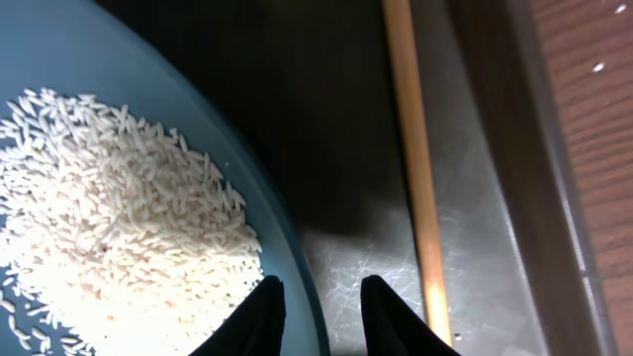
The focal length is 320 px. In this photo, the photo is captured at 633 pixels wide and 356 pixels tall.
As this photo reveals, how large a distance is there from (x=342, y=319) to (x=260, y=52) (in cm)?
10.1

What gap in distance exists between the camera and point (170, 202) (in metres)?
0.111

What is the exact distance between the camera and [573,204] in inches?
4.18

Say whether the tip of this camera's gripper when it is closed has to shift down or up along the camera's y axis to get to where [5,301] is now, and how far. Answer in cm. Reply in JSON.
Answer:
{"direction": "down", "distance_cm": 1.8}

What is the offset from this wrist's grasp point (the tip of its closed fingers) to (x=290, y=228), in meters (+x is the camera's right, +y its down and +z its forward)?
(-0.009, -0.017, 0.015)

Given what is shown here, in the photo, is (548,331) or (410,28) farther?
(548,331)

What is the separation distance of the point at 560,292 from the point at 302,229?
0.095 metres

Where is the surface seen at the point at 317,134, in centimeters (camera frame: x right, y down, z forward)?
(0.0, -1.5, 10.8)

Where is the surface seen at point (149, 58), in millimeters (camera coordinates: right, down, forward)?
(-56, -39, 105)

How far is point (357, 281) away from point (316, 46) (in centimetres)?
8.3

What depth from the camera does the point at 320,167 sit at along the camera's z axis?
0.110 metres

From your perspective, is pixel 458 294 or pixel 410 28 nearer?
pixel 410 28

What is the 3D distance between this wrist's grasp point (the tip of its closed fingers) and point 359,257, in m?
0.027

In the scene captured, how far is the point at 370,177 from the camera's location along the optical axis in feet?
0.360

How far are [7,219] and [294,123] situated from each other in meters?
0.119

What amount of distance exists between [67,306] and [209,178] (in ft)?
0.275

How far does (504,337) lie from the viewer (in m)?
0.119

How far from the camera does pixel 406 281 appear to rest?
0.385 feet

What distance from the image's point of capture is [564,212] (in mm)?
107

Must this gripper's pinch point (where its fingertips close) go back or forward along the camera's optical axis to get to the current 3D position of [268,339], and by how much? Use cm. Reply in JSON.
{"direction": "back", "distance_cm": 1.8}

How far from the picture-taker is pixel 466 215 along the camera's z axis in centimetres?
10.9

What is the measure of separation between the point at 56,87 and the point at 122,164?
3.5 cm

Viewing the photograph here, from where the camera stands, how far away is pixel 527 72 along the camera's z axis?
0.098 meters

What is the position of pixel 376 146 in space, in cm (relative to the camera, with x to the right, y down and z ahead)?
(1.9, -1.1, 10.7)
